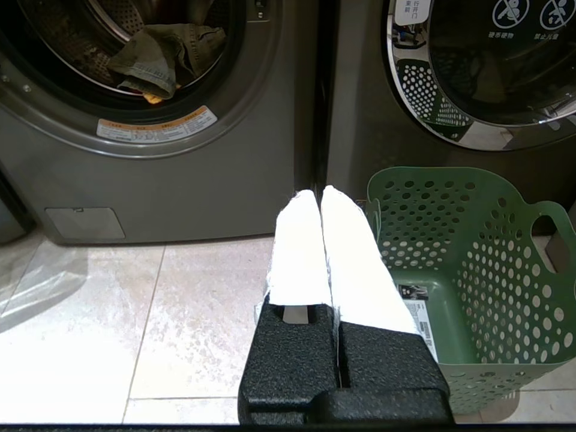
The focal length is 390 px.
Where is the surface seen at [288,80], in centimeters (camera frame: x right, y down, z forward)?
(0.2, -24.8, 70.5)

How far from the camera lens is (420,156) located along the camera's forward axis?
0.805m

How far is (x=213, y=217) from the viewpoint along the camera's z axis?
947mm

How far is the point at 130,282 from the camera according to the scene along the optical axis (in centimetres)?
93.5

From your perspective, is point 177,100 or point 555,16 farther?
point 177,100

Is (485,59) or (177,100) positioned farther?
(177,100)

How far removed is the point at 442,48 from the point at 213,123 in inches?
17.19

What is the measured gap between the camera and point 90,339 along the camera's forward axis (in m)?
0.832

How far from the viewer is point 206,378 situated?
772 mm

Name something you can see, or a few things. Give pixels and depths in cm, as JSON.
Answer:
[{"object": "green perforated laundry basket", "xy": [478, 269], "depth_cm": 78.7}, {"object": "tiled floor", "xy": [81, 324], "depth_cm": 85.8}]

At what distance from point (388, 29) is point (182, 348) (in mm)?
724

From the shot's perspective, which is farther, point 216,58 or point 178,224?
point 178,224

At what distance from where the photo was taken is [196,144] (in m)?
0.788

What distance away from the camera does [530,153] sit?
2.570 ft

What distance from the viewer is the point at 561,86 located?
2.233ft

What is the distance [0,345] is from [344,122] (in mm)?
874

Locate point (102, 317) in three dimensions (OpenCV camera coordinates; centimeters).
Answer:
(-42.0, 23.0, 86.9)

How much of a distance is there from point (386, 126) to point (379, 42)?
170mm
